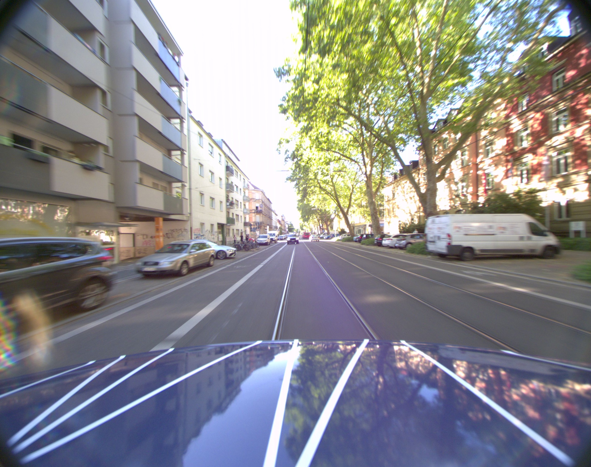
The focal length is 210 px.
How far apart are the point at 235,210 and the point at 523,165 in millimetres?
36800

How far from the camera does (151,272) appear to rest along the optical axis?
777 cm

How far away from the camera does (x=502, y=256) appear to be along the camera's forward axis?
10.6 metres

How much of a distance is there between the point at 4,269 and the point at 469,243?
15.6m

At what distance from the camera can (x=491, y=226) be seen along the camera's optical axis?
10.5 metres

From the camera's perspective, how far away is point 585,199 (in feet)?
49.0

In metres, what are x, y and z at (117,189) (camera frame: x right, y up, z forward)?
(-10.83, 2.79, 12.53)

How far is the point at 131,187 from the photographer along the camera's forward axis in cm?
1253

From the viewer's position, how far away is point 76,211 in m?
10.5

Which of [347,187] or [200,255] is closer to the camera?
[200,255]

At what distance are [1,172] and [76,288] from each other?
6.25m

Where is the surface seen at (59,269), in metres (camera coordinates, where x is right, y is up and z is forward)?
(-4.82, -0.68, 4.23)

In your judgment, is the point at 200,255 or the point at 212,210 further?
the point at 212,210

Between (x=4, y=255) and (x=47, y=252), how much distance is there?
25.2 inches

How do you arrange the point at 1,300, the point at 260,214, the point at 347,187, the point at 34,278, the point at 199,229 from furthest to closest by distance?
the point at 260,214
the point at 347,187
the point at 199,229
the point at 34,278
the point at 1,300

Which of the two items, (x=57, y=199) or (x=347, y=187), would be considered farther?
(x=347, y=187)

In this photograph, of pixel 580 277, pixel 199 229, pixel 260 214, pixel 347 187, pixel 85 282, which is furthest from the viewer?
pixel 260 214

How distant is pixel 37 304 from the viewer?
378 centimetres

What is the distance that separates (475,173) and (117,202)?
33880mm

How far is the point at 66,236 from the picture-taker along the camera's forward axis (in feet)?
32.8

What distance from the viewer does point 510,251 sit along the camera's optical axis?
34.4 ft

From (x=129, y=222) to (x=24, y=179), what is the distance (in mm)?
14408

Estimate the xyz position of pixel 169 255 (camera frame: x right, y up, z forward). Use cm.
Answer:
(-557, -86, 908)
